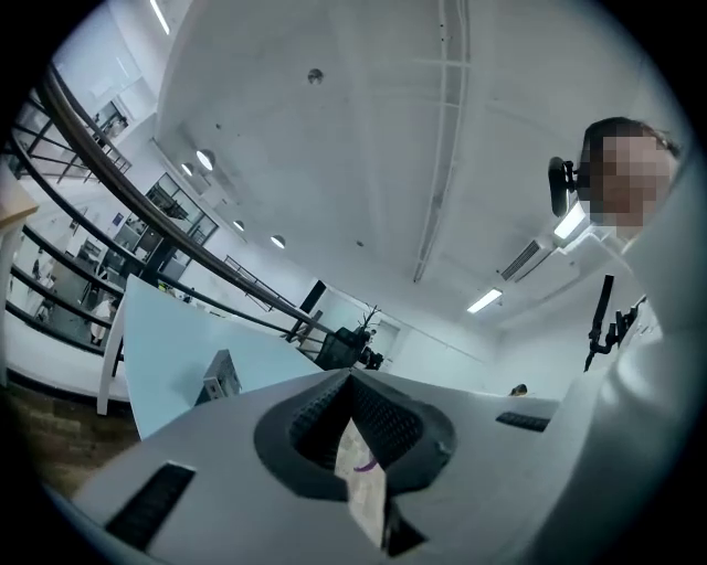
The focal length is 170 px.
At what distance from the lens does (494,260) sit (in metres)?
2.617

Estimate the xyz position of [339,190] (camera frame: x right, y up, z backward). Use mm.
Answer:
(-285, 2034, -3325)

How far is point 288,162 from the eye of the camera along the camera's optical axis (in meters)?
3.110

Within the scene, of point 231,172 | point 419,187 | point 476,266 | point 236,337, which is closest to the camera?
point 236,337

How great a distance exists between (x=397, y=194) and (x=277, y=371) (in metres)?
3.102

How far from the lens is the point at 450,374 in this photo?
3.962 metres

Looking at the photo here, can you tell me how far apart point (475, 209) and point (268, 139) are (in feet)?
13.589

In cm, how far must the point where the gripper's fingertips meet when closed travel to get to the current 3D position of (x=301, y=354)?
142.6

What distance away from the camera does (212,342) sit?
54.1 cm

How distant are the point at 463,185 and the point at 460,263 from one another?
1788 mm

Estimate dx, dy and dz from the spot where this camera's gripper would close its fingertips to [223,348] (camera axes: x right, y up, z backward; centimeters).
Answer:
(-55.1, -21.6, -46.6)

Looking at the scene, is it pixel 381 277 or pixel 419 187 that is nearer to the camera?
pixel 419 187

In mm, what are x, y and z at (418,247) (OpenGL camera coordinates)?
(1480, 834, -3610)

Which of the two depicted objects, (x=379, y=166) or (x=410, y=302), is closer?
(x=379, y=166)

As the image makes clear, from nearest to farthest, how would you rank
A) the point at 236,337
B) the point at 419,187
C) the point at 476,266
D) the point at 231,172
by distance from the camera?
the point at 236,337
the point at 419,187
the point at 476,266
the point at 231,172

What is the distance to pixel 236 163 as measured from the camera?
344.5 cm

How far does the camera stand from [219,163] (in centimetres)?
346.5

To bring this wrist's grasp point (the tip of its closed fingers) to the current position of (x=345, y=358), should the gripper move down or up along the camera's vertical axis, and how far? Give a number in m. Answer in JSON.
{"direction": "down", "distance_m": 0.950}

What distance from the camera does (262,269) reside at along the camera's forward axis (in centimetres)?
607.9

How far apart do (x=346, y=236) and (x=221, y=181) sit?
4.426m

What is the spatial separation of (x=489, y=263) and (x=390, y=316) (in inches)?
113.21

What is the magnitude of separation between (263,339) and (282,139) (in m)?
3.724

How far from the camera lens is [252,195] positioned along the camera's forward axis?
443.3 cm

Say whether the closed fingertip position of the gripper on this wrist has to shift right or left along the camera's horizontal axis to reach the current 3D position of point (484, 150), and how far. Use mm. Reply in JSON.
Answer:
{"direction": "right", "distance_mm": 1565}

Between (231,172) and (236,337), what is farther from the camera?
(231,172)

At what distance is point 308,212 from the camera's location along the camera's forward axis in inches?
170.95

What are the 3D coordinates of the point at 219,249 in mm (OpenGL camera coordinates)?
(-5685, 1470, -5948)
